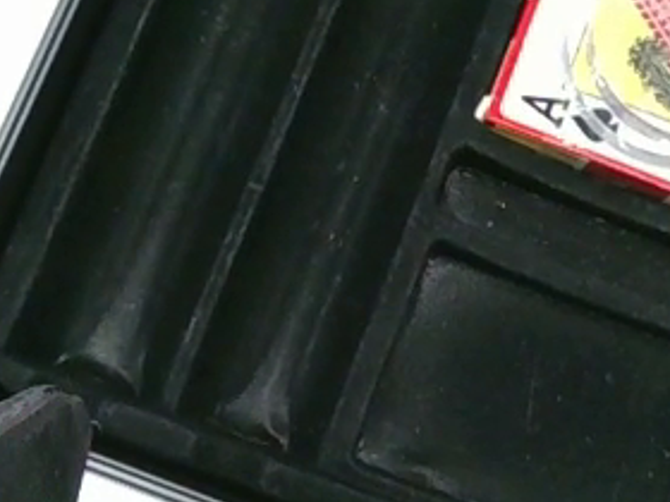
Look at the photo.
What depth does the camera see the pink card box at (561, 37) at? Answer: 29.5 centimetres.
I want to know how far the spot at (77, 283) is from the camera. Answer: 29.5 centimetres.
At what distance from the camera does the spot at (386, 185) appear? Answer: 30.7 centimetres.
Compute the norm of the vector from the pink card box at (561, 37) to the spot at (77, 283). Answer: 15.3 centimetres.
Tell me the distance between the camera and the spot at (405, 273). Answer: 28.8 centimetres.
